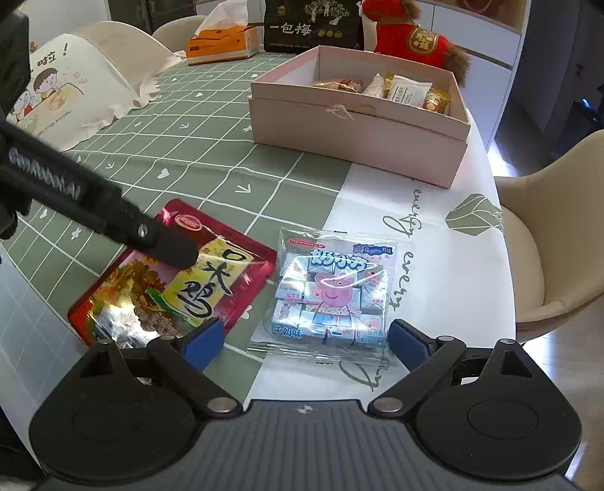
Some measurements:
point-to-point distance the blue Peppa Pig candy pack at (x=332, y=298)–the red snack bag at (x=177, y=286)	9 cm
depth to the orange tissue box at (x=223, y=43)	47 cm
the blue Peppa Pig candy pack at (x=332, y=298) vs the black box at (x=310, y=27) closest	the blue Peppa Pig candy pack
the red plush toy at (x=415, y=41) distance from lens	35 cm
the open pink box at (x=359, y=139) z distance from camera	23 cm
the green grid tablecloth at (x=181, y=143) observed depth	28 cm
